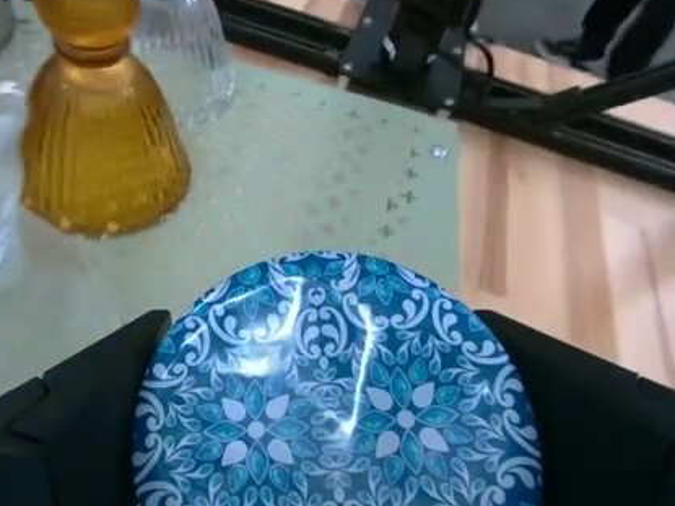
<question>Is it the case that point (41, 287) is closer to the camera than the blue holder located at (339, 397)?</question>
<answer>No.</answer>
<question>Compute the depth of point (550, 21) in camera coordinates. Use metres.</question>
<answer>2.768 m.</answer>
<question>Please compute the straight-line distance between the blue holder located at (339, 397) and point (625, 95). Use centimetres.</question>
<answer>55.7 cm.</answer>
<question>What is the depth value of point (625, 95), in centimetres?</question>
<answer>53.8 cm.</answer>
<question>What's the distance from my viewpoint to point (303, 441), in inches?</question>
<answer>3.2 in.</answer>
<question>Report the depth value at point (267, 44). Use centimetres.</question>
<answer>56.5 cm.</answer>
